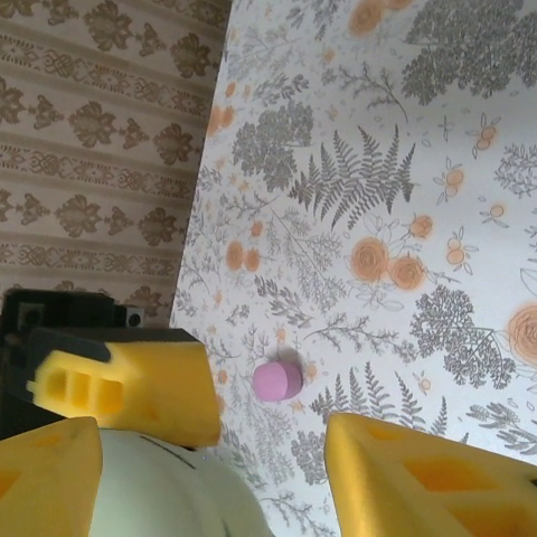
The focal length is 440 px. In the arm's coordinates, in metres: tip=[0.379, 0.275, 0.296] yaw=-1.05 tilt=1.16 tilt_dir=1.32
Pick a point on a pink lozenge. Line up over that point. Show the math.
Pink lozenge: at (278, 379)
Going straight down, the gripper lands: right of the image
Error right in the image ≈ -0.282 m
Error up in the image ≈ 0.012 m
Image right, in the arm's axes = (cos(yaw), sin(yaw)) = (cos(-1.05), sin(-1.05)) = (0.498, -0.867)
Image up, in the arm's axes = (-sin(yaw), cos(yaw)) = (0.867, 0.498)
Move = error right · image right + error up · image up = -0.282 · (0.498, -0.867) + 0.012 · (0.867, 0.498) = (-0.130, 0.250) m
New position = tip + move = (0.379, 0.275) + (-0.130, 0.250) = (0.249, 0.525) m
Length of the move = √((-0.130)² + 0.250²) = 0.282 m
Already lined up (within 0.02 m)? 0.282 ≥ 0.02, so no
